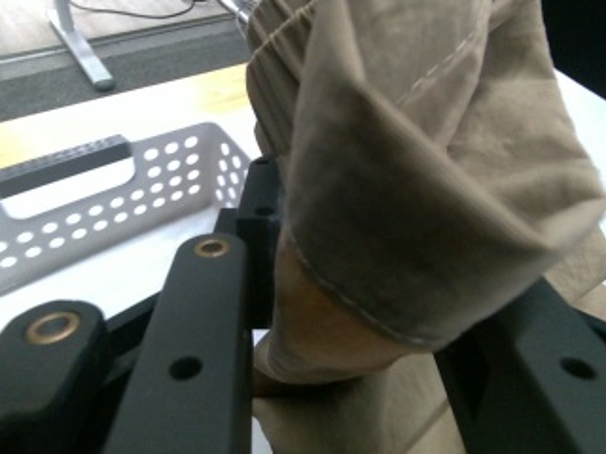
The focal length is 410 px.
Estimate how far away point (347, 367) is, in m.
0.080
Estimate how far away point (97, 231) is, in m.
0.287
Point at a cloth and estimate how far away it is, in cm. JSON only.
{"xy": [447, 201], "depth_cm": 4.9}
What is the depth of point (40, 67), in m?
1.345
